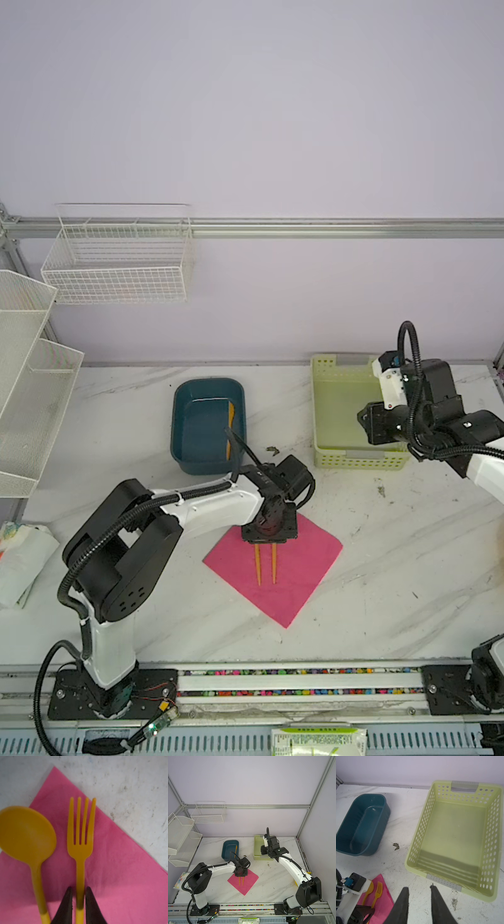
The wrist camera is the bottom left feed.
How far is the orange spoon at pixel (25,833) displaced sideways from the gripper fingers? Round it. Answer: left: 4 cm
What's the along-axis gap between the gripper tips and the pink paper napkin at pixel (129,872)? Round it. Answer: about 1 cm
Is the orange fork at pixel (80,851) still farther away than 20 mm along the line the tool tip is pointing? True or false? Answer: false
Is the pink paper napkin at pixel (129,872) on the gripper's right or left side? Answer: right
